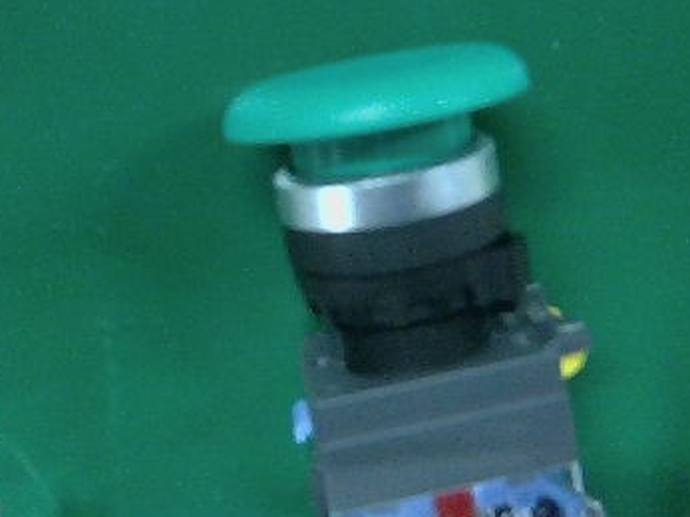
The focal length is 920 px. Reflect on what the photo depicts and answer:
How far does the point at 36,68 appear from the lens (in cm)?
12.9

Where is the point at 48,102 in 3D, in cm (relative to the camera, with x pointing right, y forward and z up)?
(-4.3, 13.0, 2.2)

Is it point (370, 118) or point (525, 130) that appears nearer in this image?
point (370, 118)

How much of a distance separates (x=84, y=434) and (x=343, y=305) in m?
0.05

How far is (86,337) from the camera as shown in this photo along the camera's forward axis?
13.8cm

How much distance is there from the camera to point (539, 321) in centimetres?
12.7

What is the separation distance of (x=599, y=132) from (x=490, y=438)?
0.05m

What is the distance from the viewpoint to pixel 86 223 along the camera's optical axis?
0.440ft

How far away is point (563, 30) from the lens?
13.4 centimetres

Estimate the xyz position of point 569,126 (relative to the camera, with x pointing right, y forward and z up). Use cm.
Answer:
(3.3, 13.7, 2.0)

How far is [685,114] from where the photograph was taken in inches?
5.40

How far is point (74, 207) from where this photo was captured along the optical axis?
13.4 centimetres

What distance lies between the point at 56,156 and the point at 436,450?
0.07 metres

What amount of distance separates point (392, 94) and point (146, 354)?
0.06 m

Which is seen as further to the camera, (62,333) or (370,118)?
(62,333)

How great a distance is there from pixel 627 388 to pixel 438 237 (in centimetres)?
4.9

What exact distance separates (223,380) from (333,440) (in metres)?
0.03

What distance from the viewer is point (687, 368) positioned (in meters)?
0.15

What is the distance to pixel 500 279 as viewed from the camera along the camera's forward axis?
0.395ft

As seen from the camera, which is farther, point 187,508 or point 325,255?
point 187,508

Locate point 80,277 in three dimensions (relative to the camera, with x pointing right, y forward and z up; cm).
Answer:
(-3.9, 13.6, -0.3)
